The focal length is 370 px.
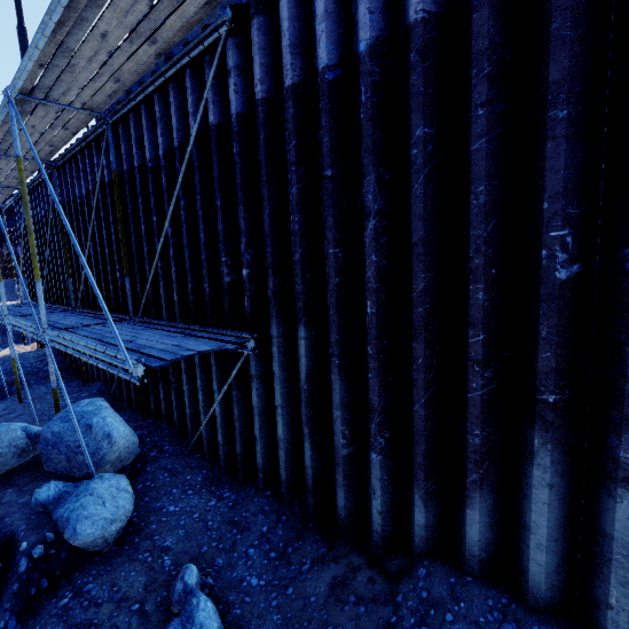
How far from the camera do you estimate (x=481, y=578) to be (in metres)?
3.34

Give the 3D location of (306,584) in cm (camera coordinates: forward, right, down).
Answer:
(392, -9, 290)

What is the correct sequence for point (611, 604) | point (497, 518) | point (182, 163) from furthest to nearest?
point (182, 163) > point (497, 518) > point (611, 604)

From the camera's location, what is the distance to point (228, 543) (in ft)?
15.3

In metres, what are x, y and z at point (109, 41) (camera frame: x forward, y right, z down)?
(4.79, -2.71, -3.60)

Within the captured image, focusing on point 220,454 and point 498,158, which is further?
point 220,454

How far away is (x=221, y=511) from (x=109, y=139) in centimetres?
695

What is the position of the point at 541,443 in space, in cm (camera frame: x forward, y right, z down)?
(284, 173, 99)

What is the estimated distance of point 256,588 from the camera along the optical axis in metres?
4.02

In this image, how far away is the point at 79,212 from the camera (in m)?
9.04

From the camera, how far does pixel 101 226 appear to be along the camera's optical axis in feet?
27.6

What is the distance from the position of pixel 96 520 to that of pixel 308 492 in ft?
8.86

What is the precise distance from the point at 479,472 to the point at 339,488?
5.71 feet

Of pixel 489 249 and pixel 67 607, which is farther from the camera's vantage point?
pixel 67 607

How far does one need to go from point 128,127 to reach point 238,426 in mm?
5898

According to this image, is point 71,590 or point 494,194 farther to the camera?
point 71,590

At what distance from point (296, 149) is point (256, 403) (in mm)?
3365

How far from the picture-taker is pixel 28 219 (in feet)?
19.9

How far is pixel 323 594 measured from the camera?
12.3 ft

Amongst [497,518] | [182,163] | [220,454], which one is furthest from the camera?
[220,454]

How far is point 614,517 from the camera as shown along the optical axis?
261cm

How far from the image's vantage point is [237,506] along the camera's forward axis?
5239mm

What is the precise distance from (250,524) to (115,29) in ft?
21.6
